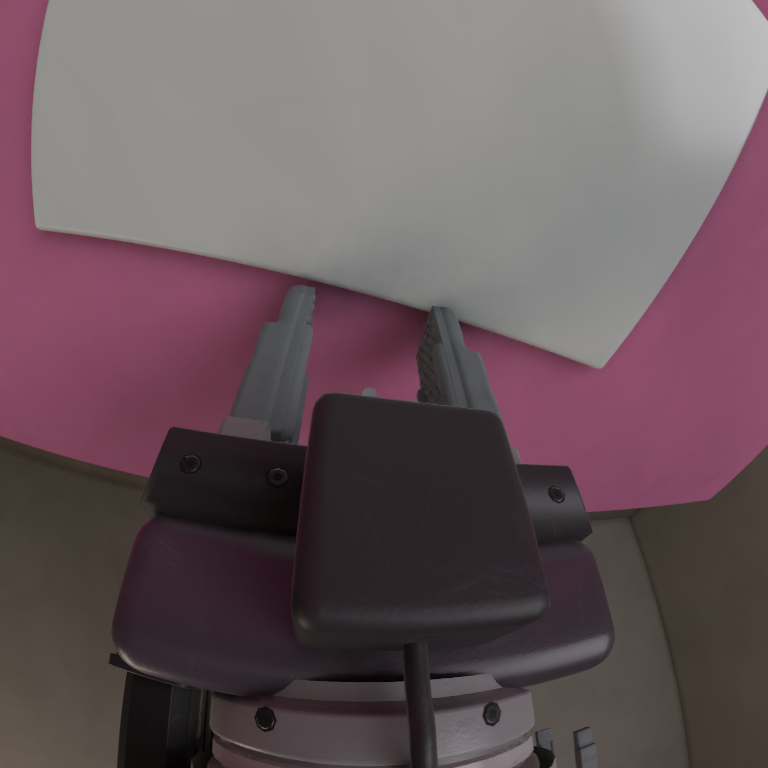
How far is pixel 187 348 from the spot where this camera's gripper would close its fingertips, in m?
0.095

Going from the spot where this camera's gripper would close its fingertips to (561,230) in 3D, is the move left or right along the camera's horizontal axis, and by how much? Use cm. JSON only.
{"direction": "right", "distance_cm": 7.6}

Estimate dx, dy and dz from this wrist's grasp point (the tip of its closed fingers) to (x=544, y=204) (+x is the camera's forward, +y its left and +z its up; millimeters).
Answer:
(-37, -67, 42)

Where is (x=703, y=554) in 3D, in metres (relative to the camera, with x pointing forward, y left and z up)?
(1.434, -1.864, -0.995)

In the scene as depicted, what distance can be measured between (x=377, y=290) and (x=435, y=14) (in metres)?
0.107

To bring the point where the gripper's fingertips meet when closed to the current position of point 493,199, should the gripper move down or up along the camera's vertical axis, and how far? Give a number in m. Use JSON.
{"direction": "up", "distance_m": 0.041}

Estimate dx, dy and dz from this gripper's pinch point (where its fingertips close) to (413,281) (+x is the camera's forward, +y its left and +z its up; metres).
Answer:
(-0.013, -0.018, 0.015)

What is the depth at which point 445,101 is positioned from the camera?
95mm

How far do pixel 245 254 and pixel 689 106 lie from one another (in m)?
0.192

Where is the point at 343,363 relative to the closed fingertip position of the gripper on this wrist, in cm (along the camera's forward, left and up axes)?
(2.5, 1.3, -1.6)

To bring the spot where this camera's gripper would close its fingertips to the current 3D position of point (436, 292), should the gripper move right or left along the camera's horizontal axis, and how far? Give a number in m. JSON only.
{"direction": "right", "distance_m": 0.028}

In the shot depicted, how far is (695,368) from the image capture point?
188 millimetres

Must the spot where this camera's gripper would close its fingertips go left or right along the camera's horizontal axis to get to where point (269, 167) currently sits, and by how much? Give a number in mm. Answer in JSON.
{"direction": "left", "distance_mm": 33}

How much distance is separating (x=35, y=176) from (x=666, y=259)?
11.29 inches

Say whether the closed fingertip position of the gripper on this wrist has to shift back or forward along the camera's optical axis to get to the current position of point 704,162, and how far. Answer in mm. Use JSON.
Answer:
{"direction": "back", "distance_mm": 60}

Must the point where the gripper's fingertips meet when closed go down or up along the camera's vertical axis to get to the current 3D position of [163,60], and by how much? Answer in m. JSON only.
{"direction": "up", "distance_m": 0.084}

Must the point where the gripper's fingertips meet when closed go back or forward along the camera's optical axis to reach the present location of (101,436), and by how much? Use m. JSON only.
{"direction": "forward", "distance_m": 0.064}

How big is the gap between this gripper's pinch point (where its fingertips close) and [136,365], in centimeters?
13.5

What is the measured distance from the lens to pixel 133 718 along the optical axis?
0.734 feet

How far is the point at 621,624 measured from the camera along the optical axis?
155.4cm
